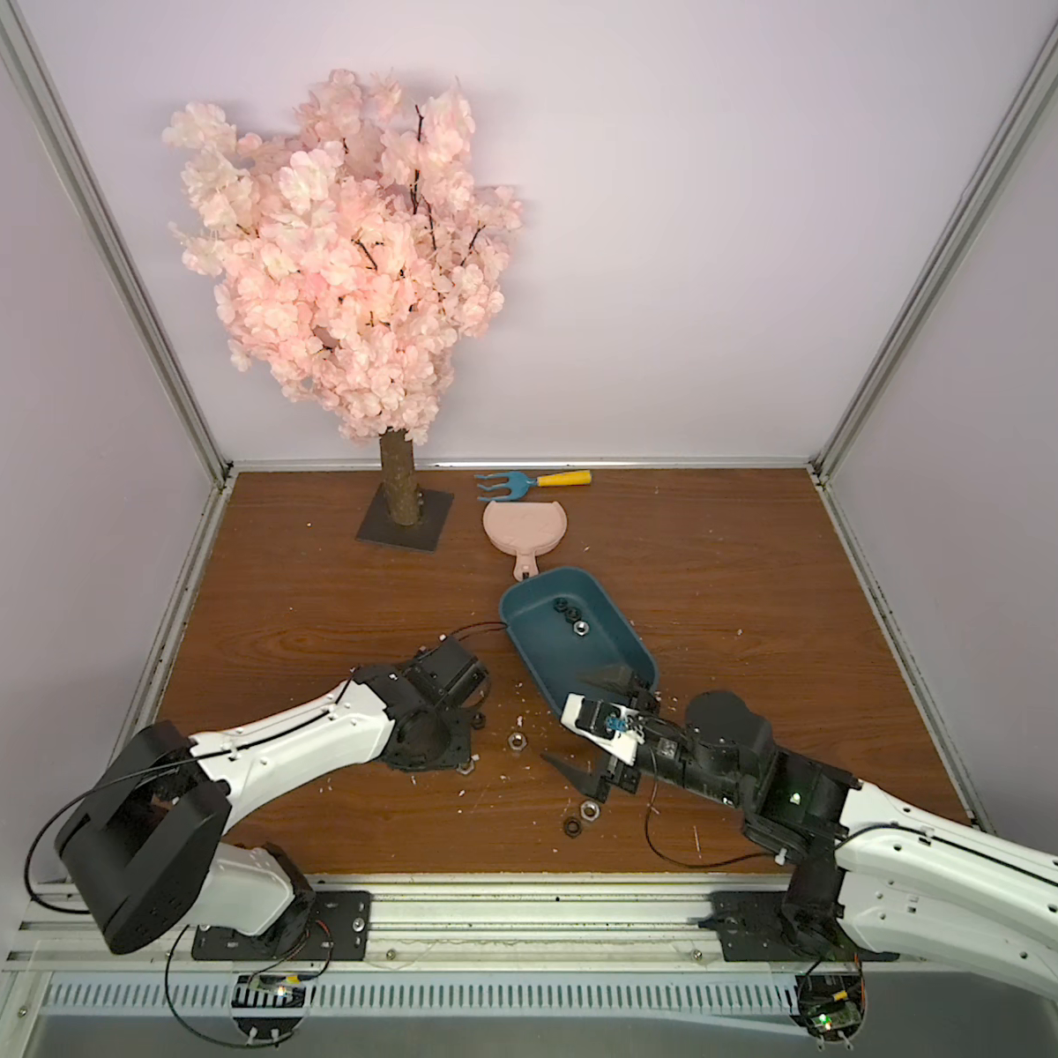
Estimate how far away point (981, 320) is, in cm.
96.9
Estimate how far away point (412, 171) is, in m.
0.693
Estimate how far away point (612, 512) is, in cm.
115.4
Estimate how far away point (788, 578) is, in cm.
106.6
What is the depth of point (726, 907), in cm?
75.8
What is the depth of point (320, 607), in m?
1.047
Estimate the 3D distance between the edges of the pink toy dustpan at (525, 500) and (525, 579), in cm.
17.8
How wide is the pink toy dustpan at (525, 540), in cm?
13.0
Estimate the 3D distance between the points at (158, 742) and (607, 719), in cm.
37.5
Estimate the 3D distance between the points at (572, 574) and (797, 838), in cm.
50.6
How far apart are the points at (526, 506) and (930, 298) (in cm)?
69.7
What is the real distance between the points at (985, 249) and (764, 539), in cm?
51.6
